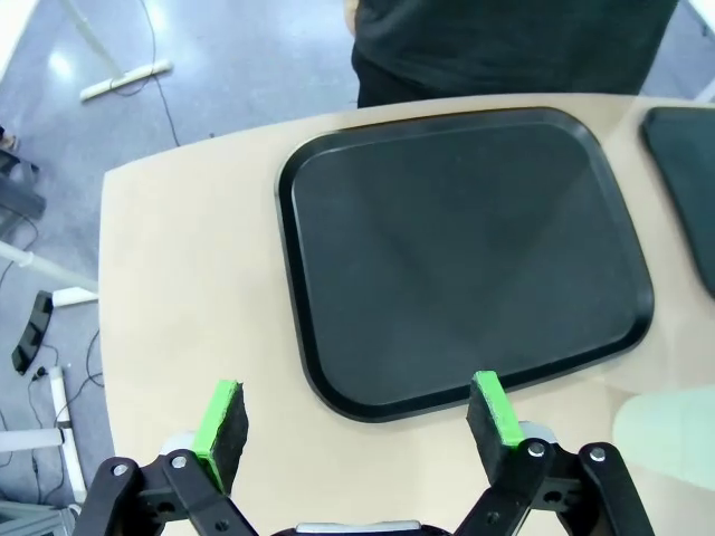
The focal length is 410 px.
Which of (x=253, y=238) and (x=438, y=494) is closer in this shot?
(x=438, y=494)

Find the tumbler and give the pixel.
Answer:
(670, 429)

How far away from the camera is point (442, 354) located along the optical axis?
0.33 meters

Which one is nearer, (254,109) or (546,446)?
(546,446)

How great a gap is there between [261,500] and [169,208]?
0.29 meters

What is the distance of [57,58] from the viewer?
1.62m

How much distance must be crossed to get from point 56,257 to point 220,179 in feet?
4.60

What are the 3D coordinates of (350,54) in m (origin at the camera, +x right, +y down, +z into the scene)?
(-0.028, -0.927, 1.526)

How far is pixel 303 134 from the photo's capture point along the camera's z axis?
39.1cm

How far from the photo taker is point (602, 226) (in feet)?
1.18

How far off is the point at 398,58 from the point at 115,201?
1.164 ft

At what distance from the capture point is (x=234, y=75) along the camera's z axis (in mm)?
1503

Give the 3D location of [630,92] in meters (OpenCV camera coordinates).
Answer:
(0.369, -0.247, 0.418)

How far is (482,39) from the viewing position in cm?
36.7

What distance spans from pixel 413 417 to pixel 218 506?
267 millimetres

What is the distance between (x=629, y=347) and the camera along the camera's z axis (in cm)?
31.7

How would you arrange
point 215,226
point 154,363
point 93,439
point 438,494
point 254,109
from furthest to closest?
point 254,109 > point 93,439 > point 215,226 > point 154,363 > point 438,494

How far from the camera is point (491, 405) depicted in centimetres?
11.1
